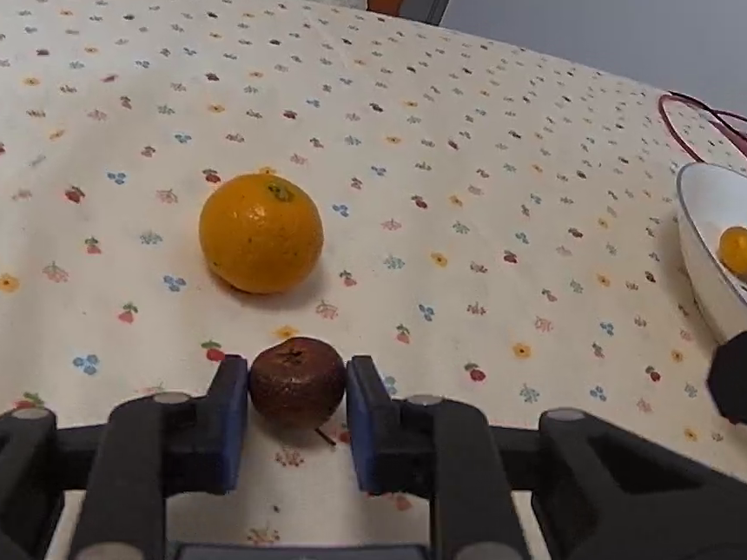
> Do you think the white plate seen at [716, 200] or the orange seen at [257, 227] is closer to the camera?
orange
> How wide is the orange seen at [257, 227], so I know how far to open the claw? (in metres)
0.039
